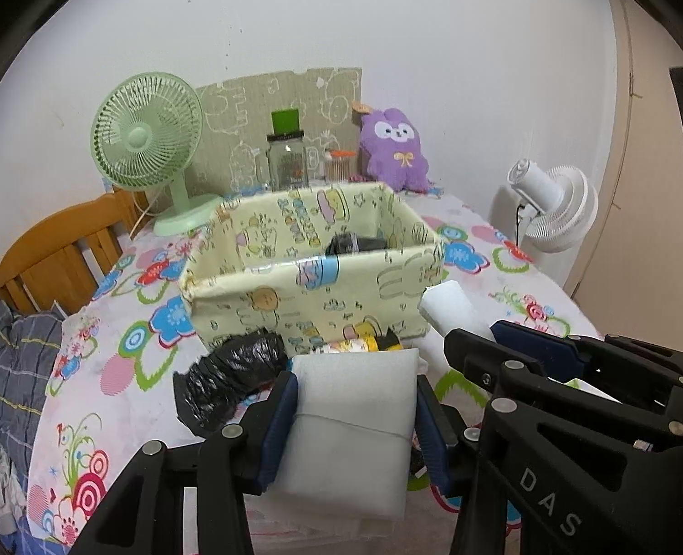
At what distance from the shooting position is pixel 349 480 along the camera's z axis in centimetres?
7.0

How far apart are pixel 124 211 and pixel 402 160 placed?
0.67 m

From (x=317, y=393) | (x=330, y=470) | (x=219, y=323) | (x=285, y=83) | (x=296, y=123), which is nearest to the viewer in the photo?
(x=330, y=470)

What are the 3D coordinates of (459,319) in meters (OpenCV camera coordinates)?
(0.061, 0.021, 0.135)

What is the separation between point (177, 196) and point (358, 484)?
0.59 m

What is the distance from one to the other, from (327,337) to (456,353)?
4.83 inches

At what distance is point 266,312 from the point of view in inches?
7.64

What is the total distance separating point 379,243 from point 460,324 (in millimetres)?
175

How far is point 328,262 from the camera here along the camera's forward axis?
0.18 m

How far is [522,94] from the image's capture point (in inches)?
23.01

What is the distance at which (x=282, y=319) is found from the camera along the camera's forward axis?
20.1 centimetres

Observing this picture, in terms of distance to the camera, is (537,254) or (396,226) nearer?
(396,226)

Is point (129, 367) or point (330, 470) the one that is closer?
point (330, 470)

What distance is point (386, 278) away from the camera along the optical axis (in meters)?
0.20

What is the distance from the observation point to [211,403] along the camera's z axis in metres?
0.17

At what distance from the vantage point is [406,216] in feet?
0.82

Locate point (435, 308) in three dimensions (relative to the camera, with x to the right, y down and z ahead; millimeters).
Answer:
(50, 16, 144)

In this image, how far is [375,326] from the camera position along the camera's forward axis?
22.3 cm

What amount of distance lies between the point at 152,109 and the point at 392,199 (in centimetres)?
39.3

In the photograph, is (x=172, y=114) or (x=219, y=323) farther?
(x=172, y=114)

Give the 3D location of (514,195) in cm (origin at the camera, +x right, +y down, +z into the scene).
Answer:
(58.1, -29.7, 79.6)

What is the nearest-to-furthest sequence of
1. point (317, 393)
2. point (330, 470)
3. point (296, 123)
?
1. point (330, 470)
2. point (317, 393)
3. point (296, 123)

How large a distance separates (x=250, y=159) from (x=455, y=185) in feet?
1.85
